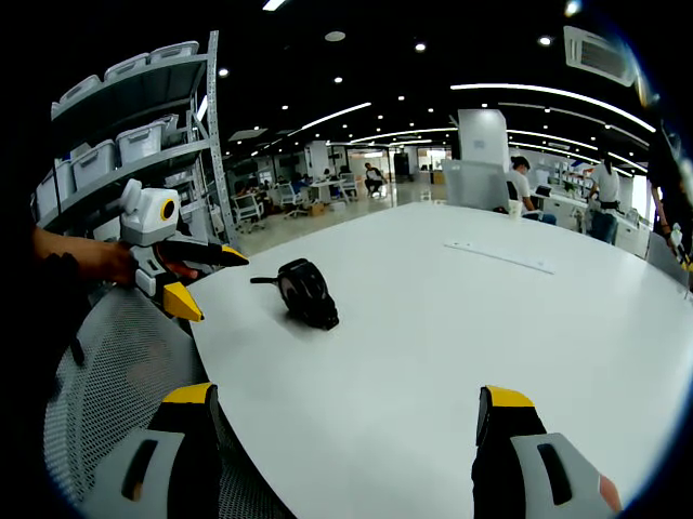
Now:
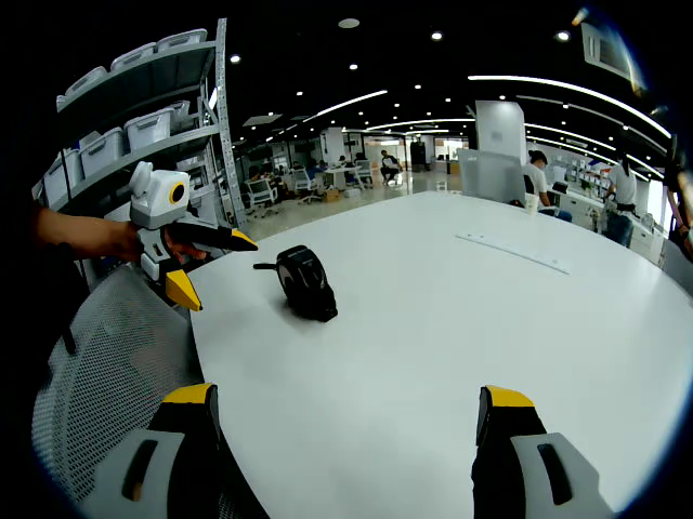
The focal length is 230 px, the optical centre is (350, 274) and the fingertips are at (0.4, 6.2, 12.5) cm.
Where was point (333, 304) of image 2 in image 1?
[335, 313]
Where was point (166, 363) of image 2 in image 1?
[172, 375]
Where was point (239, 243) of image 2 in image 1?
[230, 259]
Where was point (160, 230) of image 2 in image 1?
[152, 247]
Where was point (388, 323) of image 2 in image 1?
[387, 329]
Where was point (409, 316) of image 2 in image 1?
[406, 321]
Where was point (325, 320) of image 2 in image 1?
[327, 329]
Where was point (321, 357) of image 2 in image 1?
[323, 365]
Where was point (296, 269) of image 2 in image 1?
[298, 281]
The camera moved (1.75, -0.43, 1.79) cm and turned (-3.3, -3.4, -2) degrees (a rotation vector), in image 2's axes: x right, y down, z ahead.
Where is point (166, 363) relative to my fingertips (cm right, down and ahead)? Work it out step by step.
Same point in image 1: (172, 375)
Lens distortion: too large to triangulate
Depth by eye ≈ 20.0 cm
Right of the camera ≈ -22.9 cm
Down from the camera ≈ 11.1 cm
Offset = (right, down, depth) - fingertips = (-22.9, 11.1, 20.0) - (0.4, 6.2, 12.5) = (-23.3, 4.9, 7.5) cm
Would the fingertips close on that exact spot? no
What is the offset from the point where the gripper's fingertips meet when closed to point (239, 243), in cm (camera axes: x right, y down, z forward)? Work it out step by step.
Same point in image 1: (230, 259)
Lens distortion: too large to triangulate
Depth by eye ≈ 25.9 cm
Right of the camera ≈ -13.7 cm
Down from the camera ≈ -3.8 cm
Offset = (right, down, depth) - fingertips = (-13.7, -3.8, 25.9) - (0.4, 6.2, 12.5) = (-14.1, -10.0, 13.4) cm
Would the fingertips close on that exact spot? no
